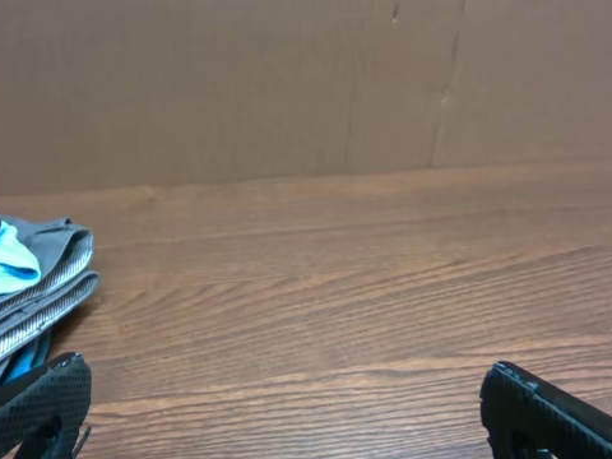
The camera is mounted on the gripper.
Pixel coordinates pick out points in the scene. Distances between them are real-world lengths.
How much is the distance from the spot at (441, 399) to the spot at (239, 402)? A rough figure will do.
Straight line: 14 centimetres.
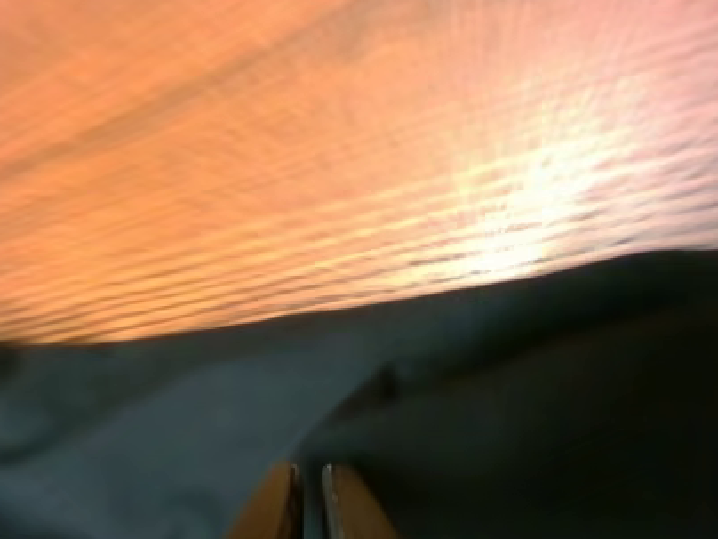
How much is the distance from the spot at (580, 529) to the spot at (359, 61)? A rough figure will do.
Straight line: 15 centimetres.
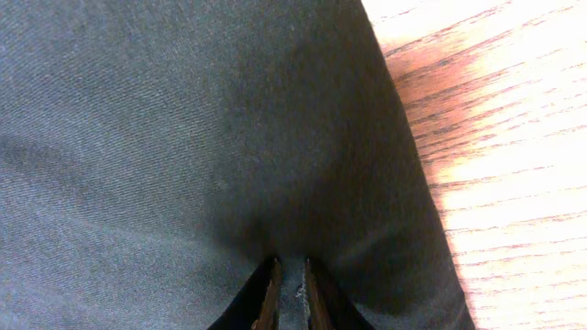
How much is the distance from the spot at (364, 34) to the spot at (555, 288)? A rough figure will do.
Straight line: 11 centimetres.
